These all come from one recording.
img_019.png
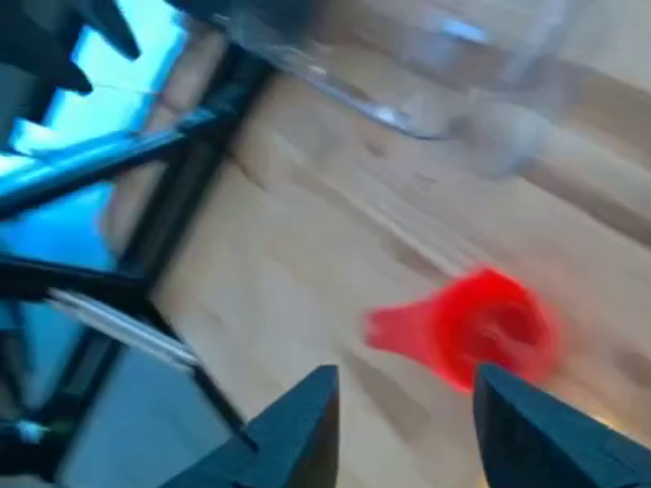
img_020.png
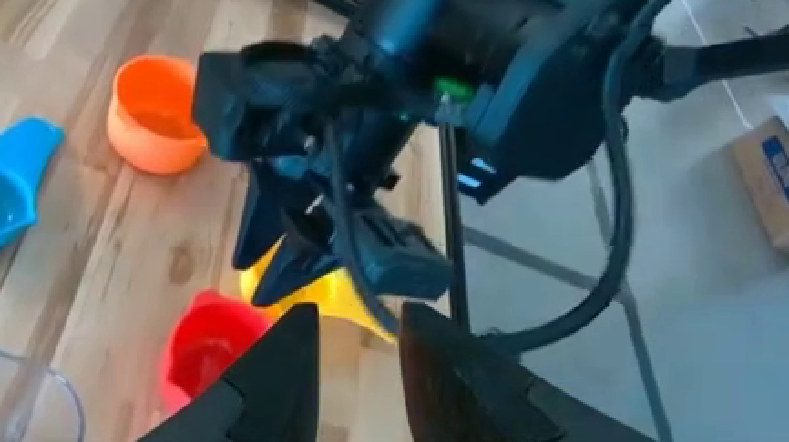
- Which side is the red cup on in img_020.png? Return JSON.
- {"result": "left"}
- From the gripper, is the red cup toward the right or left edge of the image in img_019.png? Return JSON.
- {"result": "right"}
